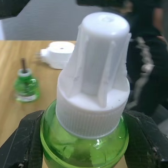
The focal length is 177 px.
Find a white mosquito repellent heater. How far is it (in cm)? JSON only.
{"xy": [58, 53], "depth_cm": 37.2}
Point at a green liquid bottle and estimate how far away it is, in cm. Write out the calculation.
Position in the image: (82, 153)
Endpoints: (56, 97), (127, 99)
Apparent span = sqrt((127 - 56)^2 + (99 - 97)^2) = 71 px
Real span: about 2.5 cm
Distance from the camera = focal length * real span / apparent span = 177 * 2.5 / 71 = 6.2 cm
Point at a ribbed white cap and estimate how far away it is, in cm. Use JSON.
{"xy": [96, 82], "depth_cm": 5.6}
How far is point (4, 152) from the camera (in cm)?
6.3
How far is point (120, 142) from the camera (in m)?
0.074
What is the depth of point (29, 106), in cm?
29.3
